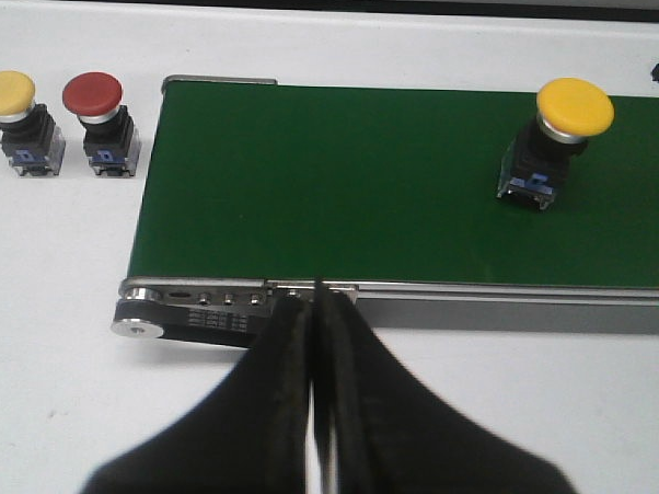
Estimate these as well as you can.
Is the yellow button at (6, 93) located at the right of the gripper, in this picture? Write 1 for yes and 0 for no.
0
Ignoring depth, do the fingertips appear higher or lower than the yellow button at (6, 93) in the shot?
The fingertips are lower in the shot.
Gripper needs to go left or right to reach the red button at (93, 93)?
From what I can see, left.
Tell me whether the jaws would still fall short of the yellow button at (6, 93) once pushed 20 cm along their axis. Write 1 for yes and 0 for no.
1
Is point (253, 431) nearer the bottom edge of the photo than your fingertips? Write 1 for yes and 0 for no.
1.
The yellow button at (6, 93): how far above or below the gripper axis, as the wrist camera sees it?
Target offset 1.8 cm up.
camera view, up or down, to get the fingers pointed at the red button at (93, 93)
Up in the wrist-cam view.
